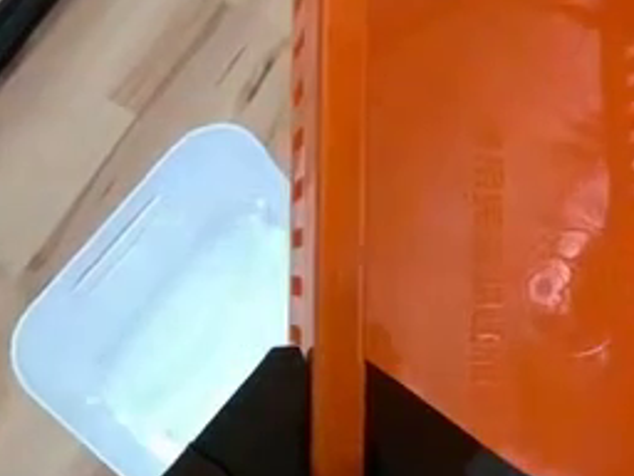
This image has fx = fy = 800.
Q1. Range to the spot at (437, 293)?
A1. approx. 19.8 cm

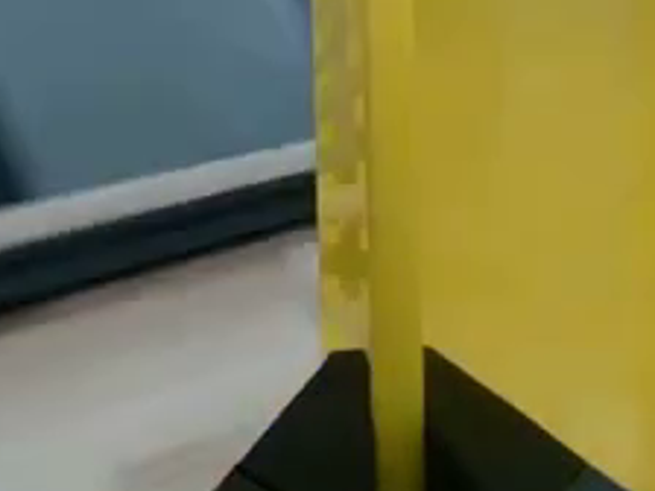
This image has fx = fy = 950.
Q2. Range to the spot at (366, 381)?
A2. approx. 9.4 cm

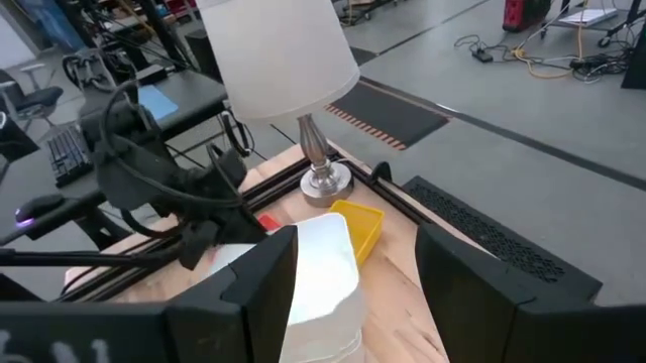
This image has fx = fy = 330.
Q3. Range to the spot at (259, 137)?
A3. approx. 274.3 cm

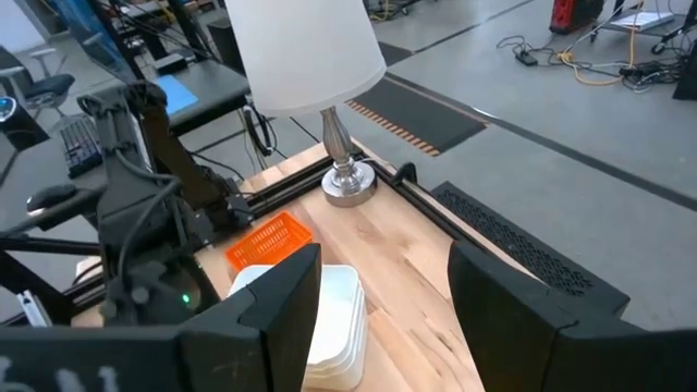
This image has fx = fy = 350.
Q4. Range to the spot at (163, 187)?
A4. approx. 34.9 cm

